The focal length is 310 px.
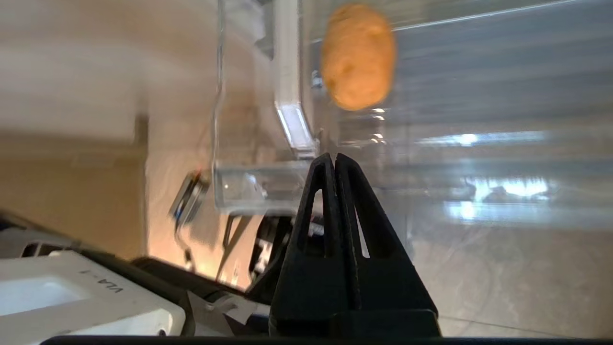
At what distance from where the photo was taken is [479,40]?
28.5 centimetres

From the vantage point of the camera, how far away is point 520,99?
284 millimetres

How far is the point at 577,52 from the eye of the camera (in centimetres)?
26.0

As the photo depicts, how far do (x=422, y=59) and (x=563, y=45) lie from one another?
114mm

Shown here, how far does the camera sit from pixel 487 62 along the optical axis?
0.940 feet

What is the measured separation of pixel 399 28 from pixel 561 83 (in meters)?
0.15

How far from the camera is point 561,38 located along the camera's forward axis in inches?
10.29

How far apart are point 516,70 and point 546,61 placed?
0.071ft

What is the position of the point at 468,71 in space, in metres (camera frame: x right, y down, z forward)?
(0.151, -0.099, 0.294)

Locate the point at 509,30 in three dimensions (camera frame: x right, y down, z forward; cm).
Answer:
(17.8, -12.9, 27.4)

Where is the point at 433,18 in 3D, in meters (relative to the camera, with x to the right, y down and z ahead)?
(0.119, -0.151, 0.299)

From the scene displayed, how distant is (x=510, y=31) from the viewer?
274 millimetres

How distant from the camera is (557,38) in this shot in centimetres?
26.2

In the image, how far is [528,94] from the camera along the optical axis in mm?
280

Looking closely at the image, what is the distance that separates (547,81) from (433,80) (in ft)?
0.31

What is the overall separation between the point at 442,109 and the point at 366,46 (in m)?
0.13

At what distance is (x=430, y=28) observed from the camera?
0.983 ft
